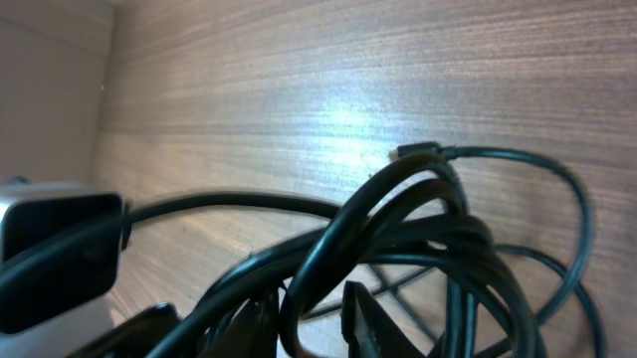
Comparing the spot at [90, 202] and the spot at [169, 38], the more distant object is the spot at [169, 38].
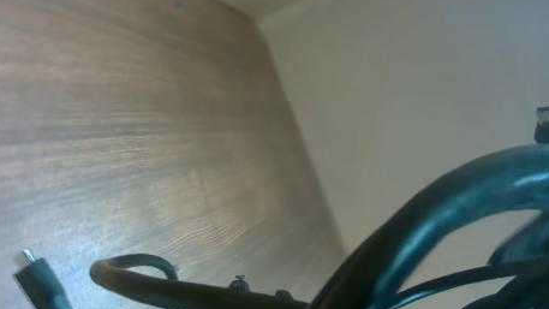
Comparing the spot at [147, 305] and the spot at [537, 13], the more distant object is the spot at [537, 13].
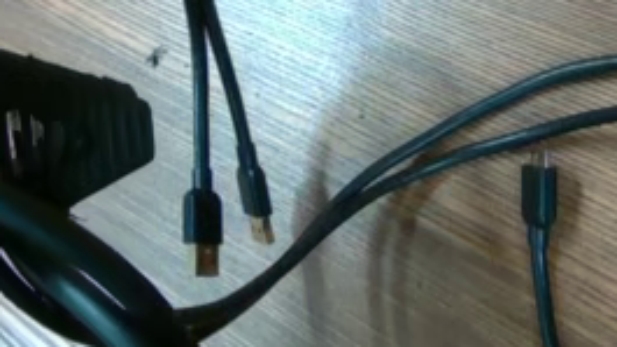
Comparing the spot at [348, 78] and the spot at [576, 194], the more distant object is the spot at [348, 78].
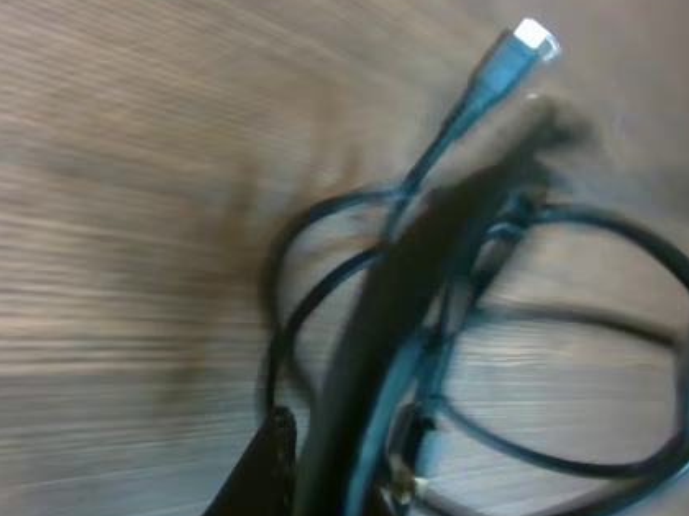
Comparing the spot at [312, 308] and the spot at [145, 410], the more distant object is the spot at [312, 308].
